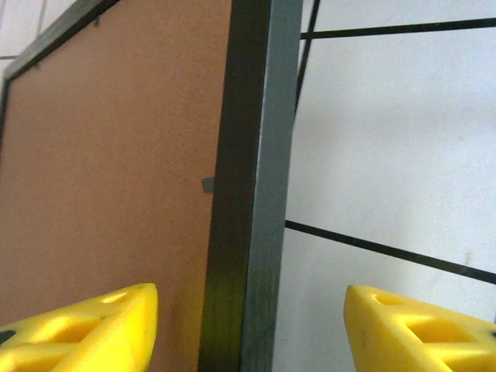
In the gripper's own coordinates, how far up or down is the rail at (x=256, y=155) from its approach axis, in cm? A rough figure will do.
The gripper should go 4 cm up.
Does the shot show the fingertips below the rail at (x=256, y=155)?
Yes.
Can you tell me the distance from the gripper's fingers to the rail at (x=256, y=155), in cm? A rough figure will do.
My estimate: 5 cm.
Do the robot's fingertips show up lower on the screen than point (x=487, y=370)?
No.
